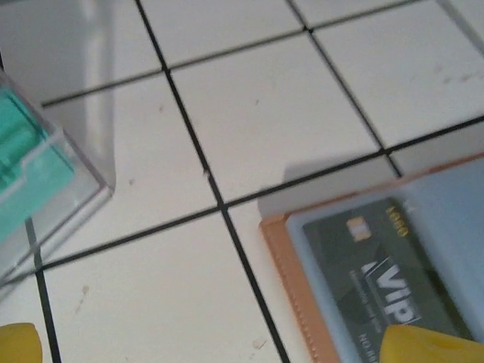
fingertips to the dark grey ViP card @ (x=384, y=282) (metres): 0.11
